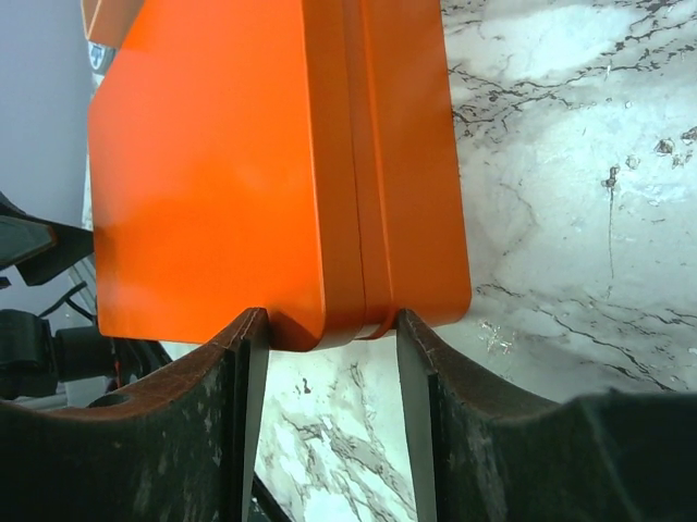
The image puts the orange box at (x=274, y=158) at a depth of 14.2 centimeters.
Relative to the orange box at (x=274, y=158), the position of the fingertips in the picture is lower.
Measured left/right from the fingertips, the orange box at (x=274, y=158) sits 2.0 centimeters to the left.
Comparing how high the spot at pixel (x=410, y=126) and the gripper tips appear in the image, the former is higher.
